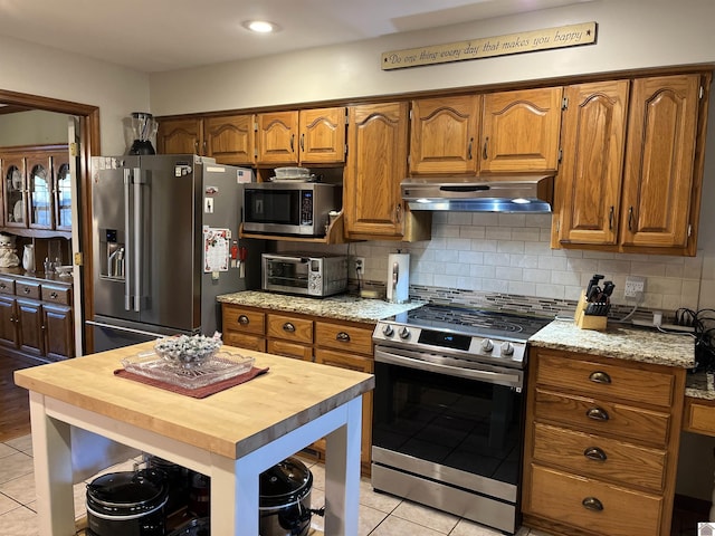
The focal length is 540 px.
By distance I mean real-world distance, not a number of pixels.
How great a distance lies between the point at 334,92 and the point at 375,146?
0.45m

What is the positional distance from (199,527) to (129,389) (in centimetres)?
54

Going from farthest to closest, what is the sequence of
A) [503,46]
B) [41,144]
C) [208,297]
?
1. [41,144]
2. [208,297]
3. [503,46]

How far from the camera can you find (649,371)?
2299 mm

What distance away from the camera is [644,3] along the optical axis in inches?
97.8

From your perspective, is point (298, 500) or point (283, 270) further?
point (283, 270)

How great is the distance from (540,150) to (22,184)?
4.84 m

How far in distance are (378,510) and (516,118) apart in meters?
2.14

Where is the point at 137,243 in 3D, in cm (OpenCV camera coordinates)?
(-143, -16, 355)

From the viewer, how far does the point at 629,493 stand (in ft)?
7.84

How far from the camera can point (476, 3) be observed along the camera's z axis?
262cm

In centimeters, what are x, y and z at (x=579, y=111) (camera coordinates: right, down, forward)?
(109, -77, 267)

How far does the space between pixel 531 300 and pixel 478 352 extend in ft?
2.45

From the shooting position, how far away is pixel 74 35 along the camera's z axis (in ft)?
10.8

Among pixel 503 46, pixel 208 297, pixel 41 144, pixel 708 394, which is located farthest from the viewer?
pixel 41 144

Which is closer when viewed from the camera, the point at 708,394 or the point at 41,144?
the point at 708,394

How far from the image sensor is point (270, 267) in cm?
370

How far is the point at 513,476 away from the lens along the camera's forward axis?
259cm

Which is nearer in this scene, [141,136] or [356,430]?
[356,430]

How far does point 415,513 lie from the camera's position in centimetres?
279

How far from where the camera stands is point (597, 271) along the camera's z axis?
299 cm

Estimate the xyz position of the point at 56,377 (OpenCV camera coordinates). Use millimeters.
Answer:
(-923, 337, 1667)

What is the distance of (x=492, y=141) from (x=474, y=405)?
1.37 m
